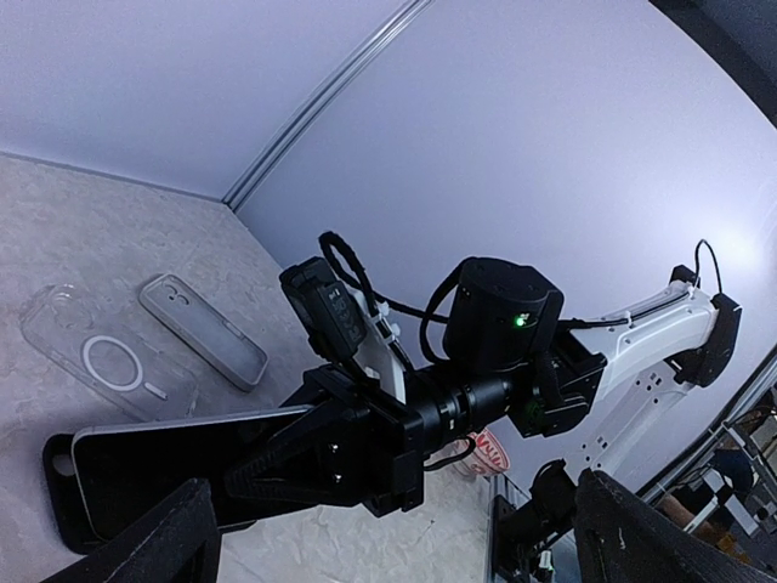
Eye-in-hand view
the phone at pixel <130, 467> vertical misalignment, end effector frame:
2.7 in down.
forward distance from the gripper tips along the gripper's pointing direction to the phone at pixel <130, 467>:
2.2 in.
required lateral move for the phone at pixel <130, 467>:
Left.
